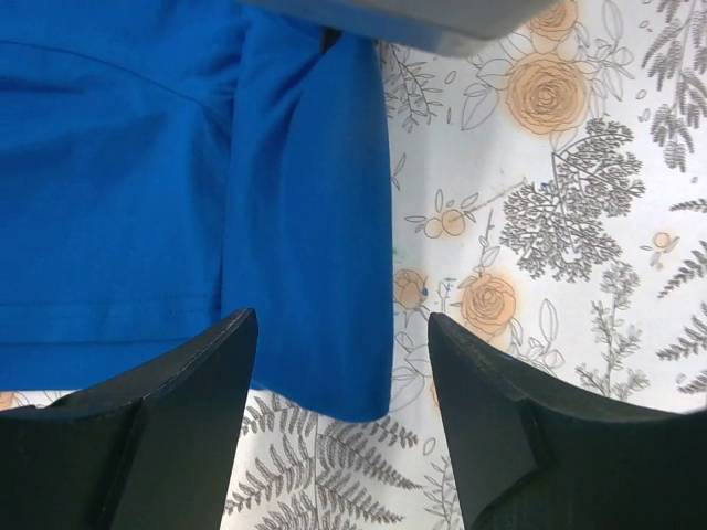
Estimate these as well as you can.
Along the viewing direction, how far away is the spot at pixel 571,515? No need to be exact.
6 cm
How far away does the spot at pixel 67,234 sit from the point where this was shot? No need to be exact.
20 cm
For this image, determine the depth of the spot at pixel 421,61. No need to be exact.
21 cm
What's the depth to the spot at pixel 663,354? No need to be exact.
21 cm
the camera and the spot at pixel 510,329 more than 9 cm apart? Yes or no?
yes
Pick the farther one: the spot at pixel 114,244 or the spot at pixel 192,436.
the spot at pixel 114,244
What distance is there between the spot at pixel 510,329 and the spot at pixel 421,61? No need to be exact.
14 cm
